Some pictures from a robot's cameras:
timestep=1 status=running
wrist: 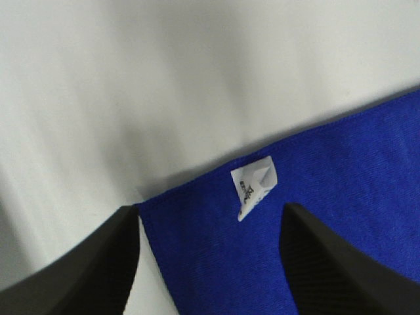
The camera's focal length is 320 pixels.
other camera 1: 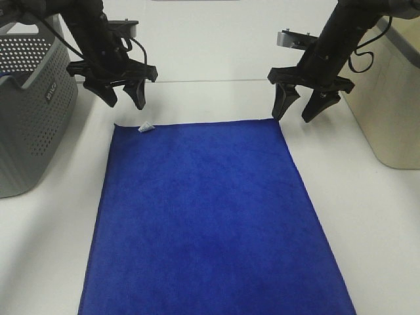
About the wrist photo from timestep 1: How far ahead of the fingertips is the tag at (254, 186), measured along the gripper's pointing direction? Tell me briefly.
About 4.9 cm along the axis.
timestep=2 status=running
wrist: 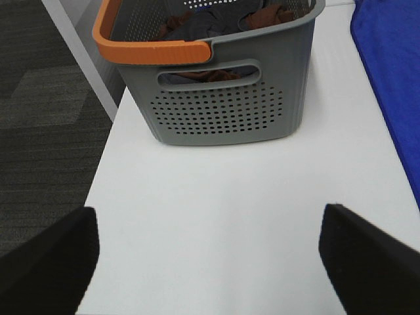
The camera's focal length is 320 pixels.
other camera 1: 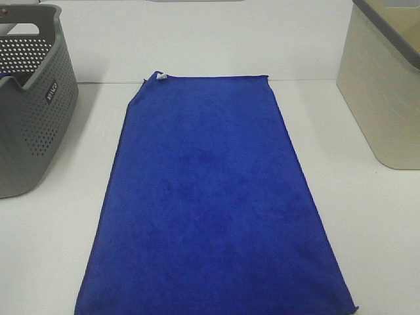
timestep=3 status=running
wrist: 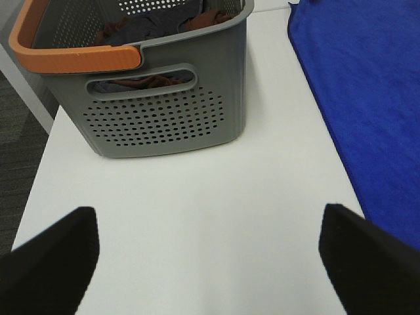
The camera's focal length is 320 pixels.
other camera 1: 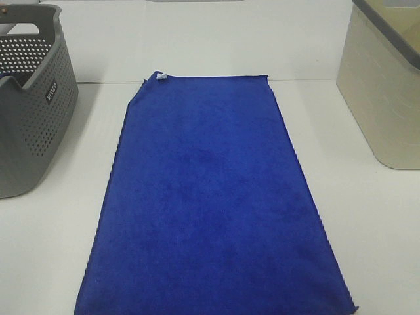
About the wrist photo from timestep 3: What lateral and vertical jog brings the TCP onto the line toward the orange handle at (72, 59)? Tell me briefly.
12.7 cm left and 3.7 cm up, roughly.
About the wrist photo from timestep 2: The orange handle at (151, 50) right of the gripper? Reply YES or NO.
NO.
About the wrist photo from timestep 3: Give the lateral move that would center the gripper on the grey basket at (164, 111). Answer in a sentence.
That's 4.9 cm left.
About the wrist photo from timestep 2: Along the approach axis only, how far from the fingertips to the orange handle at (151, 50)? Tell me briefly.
Approximately 24.3 cm.
